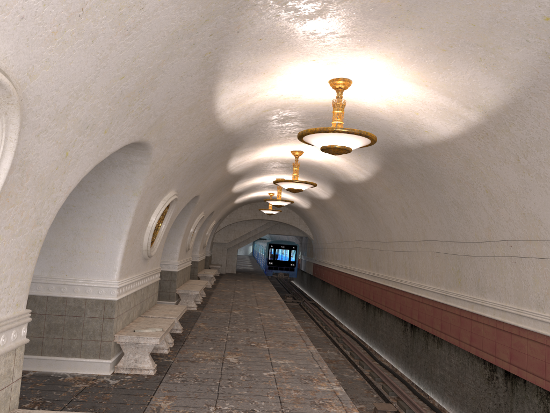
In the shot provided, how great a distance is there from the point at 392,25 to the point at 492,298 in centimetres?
486

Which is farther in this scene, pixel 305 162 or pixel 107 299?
pixel 305 162

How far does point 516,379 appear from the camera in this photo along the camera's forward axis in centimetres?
684

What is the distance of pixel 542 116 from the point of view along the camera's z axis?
485 cm

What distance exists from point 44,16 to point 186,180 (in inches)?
244

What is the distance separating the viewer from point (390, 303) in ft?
40.8

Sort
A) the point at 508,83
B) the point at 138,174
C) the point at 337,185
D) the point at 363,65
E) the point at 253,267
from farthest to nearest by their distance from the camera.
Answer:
1. the point at 253,267
2. the point at 337,185
3. the point at 138,174
4. the point at 363,65
5. the point at 508,83

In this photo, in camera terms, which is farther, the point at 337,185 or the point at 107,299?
the point at 337,185

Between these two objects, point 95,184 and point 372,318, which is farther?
point 372,318

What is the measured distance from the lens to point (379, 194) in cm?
1121

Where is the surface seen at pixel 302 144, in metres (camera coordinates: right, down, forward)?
(0.59, -1.32, 10.10)

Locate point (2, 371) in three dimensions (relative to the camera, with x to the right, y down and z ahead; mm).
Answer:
(-1928, 1167, 3376)

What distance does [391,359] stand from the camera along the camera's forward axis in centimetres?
1230

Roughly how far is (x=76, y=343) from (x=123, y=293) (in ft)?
2.90

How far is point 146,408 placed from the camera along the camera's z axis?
5.16m

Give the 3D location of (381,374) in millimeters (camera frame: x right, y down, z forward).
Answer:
(2389, 3768, 10726)

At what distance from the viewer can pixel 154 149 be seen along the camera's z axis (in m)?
5.50

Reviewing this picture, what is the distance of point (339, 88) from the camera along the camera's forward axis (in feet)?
19.9

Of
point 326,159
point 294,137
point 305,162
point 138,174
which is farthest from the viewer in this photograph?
point 305,162

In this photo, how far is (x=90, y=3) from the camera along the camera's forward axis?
2538 millimetres

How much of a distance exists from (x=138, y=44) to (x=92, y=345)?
176 inches

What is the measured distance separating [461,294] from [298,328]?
150 inches

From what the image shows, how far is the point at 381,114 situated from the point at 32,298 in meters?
5.50
